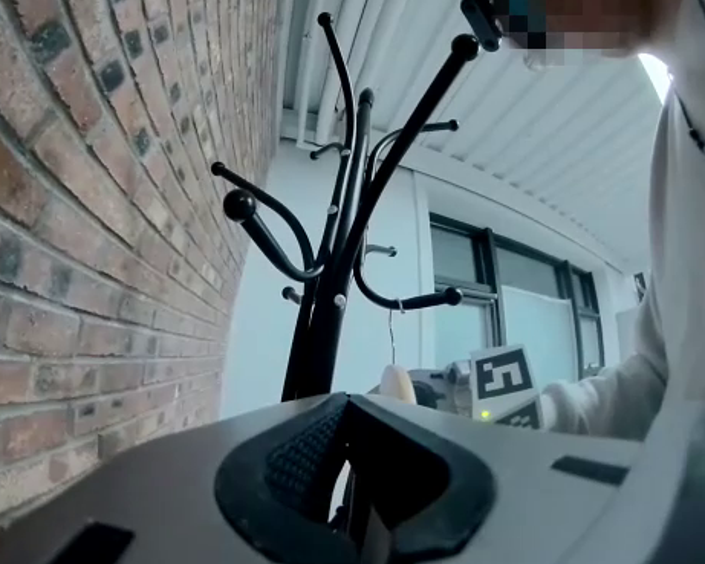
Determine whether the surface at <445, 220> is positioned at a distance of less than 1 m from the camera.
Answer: no
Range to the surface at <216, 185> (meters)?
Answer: roughly 0.60 m
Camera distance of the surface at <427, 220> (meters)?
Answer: roughly 1.69 m
